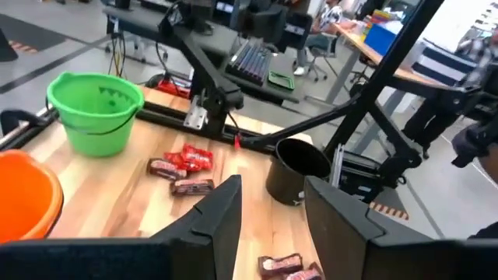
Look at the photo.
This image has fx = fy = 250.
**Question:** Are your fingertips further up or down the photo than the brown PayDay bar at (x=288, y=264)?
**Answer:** up

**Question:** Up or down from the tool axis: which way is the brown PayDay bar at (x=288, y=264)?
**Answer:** down

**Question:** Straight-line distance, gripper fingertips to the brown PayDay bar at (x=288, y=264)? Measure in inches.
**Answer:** 16.7 inches

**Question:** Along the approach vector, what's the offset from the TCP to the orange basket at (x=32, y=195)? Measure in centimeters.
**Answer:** 20.7 centimeters

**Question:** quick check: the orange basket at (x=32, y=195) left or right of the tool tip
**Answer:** left

